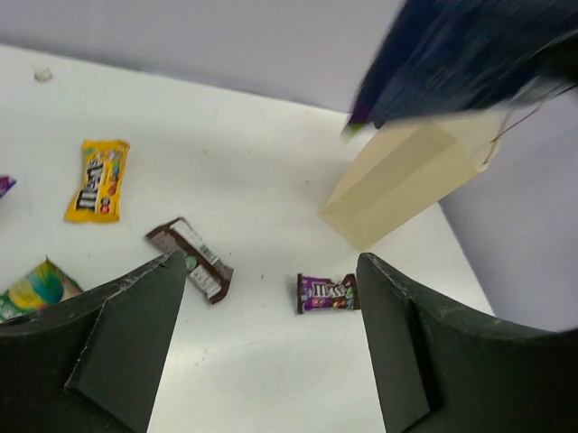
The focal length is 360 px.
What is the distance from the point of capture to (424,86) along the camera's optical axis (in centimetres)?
27.1

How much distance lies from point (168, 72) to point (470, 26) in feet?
1.877

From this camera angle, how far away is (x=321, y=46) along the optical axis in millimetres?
699

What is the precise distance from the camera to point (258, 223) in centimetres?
59.8

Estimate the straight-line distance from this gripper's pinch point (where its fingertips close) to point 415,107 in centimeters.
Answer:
21.1

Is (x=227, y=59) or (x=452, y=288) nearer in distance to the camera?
(x=227, y=59)

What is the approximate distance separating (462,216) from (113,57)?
0.845m

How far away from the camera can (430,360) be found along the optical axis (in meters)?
0.076

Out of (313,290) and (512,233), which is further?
(512,233)

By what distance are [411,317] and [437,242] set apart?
31.09 inches

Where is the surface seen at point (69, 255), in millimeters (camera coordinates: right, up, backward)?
(-265, -45, -437)

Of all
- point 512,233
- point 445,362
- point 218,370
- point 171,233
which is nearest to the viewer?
point 445,362

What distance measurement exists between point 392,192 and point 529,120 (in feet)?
1.448

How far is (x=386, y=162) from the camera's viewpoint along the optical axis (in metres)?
0.549

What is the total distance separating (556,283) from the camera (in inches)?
28.46

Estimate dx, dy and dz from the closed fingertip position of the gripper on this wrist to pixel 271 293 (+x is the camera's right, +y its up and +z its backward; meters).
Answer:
(-0.011, -0.096, -0.394)

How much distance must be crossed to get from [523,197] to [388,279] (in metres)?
0.834

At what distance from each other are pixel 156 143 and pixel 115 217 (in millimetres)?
161

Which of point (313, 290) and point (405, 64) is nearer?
point (405, 64)

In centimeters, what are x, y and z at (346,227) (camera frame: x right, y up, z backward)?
(12.0, -1.5, -66.5)

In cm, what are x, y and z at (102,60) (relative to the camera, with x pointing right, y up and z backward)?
(-31.3, 27.7, -61.1)

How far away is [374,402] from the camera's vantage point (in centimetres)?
53.5

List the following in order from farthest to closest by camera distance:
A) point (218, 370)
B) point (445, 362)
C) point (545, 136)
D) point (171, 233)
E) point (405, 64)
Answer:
point (545, 136) > point (171, 233) > point (218, 370) > point (405, 64) > point (445, 362)

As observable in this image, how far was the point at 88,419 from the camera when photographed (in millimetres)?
81

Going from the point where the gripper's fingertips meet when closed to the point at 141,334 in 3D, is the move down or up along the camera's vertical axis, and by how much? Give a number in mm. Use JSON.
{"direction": "down", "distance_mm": 18}

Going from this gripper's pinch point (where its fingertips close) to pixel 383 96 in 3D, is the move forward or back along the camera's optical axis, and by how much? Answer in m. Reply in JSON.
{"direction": "forward", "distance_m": 0.138}

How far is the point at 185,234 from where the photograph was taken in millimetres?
505
